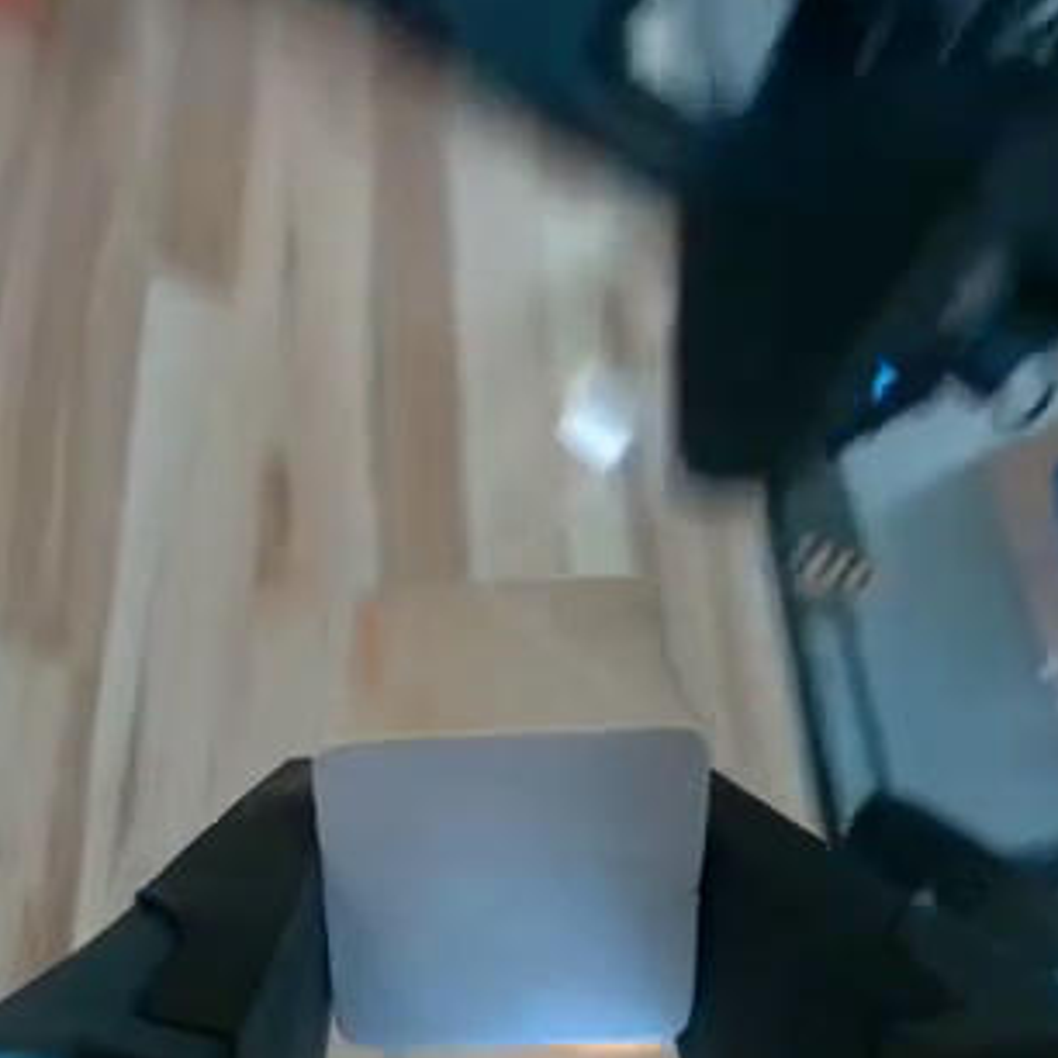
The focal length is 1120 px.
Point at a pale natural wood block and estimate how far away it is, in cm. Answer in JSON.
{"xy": [509, 765], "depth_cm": 8.4}
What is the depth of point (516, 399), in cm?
44.9
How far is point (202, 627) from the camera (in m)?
0.321
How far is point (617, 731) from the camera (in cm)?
8.3
